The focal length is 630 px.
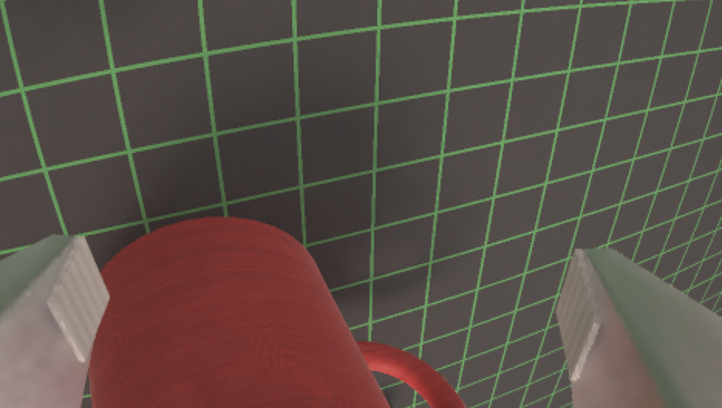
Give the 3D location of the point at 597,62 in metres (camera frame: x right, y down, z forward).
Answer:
(0.081, -0.048, 0.199)

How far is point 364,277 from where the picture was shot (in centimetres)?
21.6

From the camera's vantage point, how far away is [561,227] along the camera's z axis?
0.804ft

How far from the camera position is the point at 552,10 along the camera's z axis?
0.586 ft

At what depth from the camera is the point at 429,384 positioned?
20.3 centimetres

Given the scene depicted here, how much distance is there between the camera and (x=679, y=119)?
236 millimetres

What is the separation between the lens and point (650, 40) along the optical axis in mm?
203

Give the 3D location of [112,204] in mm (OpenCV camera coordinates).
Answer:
(-68, 1, 161)

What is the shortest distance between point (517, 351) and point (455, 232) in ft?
0.33

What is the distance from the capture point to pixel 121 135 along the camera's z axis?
0.15m

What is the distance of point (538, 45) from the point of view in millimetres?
185

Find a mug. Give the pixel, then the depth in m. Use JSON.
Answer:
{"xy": [252, 396], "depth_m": 0.128}
